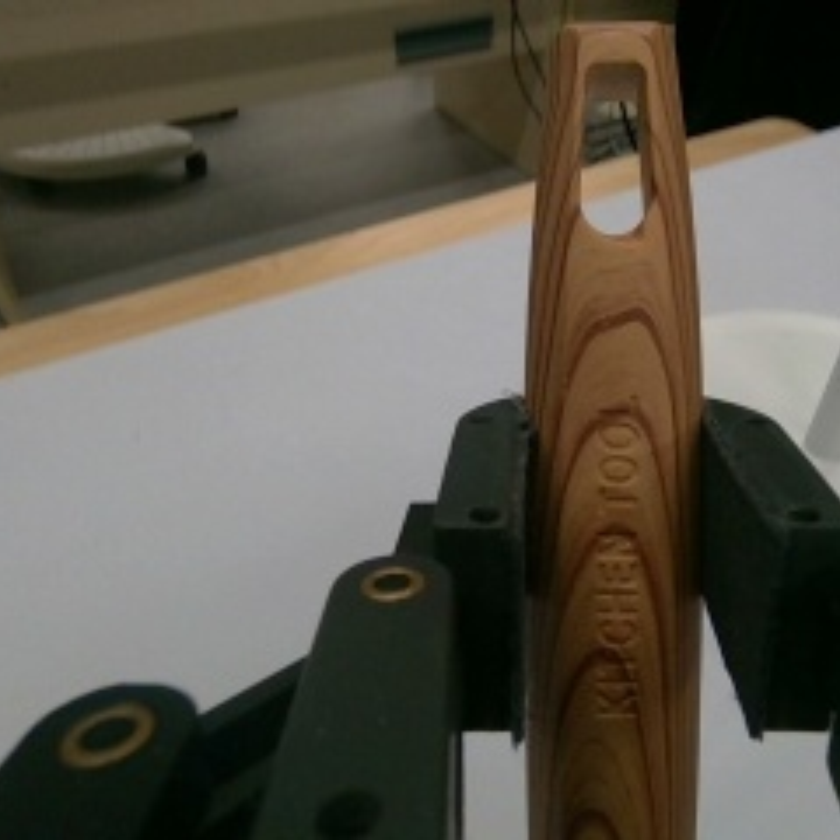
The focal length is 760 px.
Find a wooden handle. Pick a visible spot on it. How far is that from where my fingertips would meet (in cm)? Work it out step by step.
Where the fingertips would meet: at (597, 470), depth ≈ 11.4 cm
Wooden handle: at (610, 334), depth ≈ 9.5 cm
Ahead = object depth - fingertip depth = 9.5 - 11.4 = -1.9 cm
Right of the fingertips ≈ 0.0 cm
Down from the fingertips ≈ -1.8 cm
Distance = sqrt(ahead^2 + right^2 + down^2) = sqrt((-1.9)^2 + 0.0^2 + (-1.8)^2) = 2.6 cm
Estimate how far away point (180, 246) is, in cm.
153.9
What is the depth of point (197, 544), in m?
0.31
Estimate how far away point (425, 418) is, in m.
0.37
